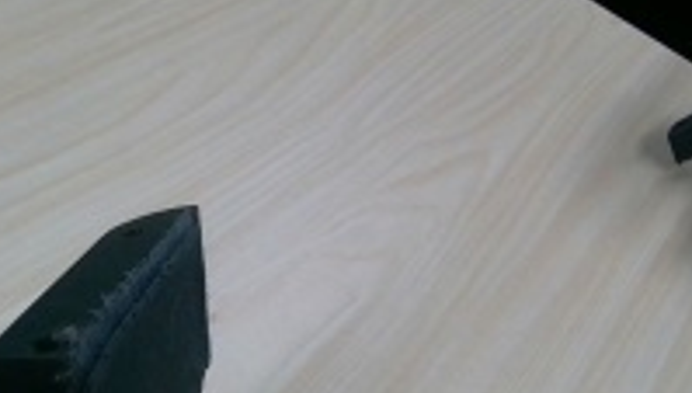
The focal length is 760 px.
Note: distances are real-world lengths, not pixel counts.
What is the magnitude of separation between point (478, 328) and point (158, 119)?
0.176 meters

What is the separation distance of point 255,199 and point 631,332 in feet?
0.602

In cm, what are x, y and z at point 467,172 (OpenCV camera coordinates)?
(6.4, -1.3, 38.9)

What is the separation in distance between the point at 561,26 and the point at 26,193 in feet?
1.172

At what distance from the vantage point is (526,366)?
0.316 meters

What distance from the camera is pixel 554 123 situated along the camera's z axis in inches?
17.14

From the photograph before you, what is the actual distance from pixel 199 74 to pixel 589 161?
21.7cm

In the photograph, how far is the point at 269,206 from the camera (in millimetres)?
342

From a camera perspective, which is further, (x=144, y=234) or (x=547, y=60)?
(x=547, y=60)

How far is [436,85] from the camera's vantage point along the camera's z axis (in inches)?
16.99

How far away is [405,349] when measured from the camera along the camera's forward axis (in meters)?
0.308

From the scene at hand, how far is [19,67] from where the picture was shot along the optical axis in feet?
1.189

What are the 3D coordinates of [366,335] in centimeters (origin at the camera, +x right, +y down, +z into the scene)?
(0.9, 5.7, 30.9)

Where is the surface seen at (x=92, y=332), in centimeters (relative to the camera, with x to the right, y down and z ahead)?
(-2.3, 1.2, 7.0)

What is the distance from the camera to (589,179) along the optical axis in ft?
1.345

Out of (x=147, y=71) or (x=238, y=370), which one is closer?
(x=238, y=370)

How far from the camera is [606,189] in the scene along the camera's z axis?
0.407 m

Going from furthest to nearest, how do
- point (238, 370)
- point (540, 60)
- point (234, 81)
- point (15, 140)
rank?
point (540, 60) → point (234, 81) → point (15, 140) → point (238, 370)

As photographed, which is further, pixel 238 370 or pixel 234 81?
pixel 234 81

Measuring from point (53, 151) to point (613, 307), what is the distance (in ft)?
0.862

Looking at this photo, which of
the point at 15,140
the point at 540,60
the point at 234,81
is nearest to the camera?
the point at 15,140

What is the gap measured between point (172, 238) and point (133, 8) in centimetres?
35.0

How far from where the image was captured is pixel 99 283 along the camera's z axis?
7.8 cm
